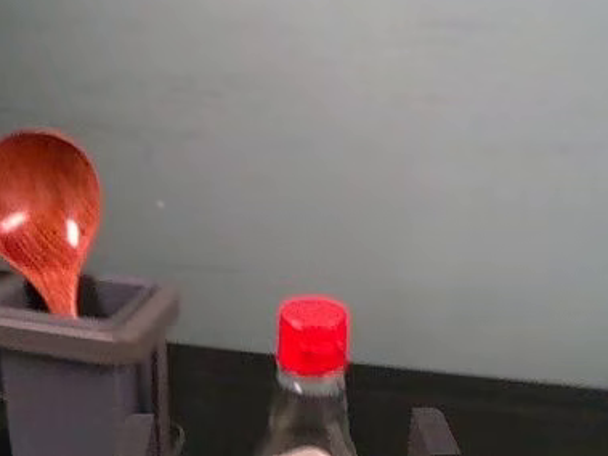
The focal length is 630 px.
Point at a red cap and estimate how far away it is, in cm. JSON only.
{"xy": [313, 321], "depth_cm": 25.0}
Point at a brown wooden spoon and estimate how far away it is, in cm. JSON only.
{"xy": [36, 193], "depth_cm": 30.6}
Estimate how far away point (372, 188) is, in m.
0.812
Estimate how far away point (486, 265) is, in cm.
81.3
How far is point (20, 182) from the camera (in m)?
0.302
